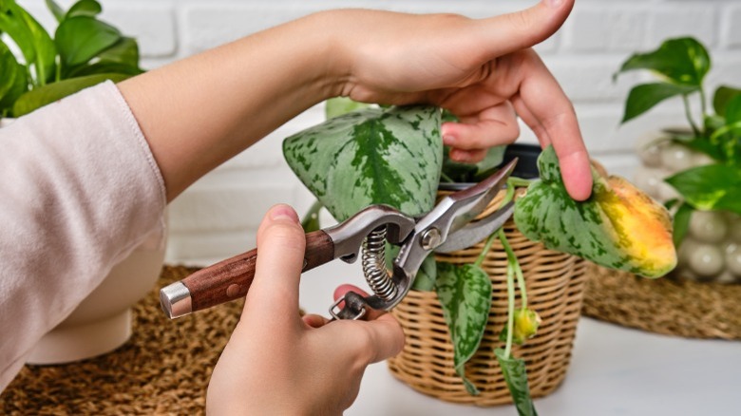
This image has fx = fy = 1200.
how wide the green variegated leaf at x=598, y=222 is in inches? No need to be exact. Don't use digits.
Two inches.
how wide the pruning shears at x=348, y=247 is in inches? No need to be exact. Don't use digits.
Two inches.
how wide the wicker basket planter at x=484, y=366 is in inches? No need to be exact. Don't use digits.
Five inches.
Which is farther from the spot the photo was taken from, the white ceramic pot at x=105, y=309 or the pruning shears at x=348, y=247?
The white ceramic pot.
Which of the wicker basket planter at x=484, y=366 and the wooden handle at x=243, y=274 is at the greater distance from the camera?
The wicker basket planter.
Check whether the width of the wooden handle at x=243, y=274 is under 1.5 inches.
Yes.
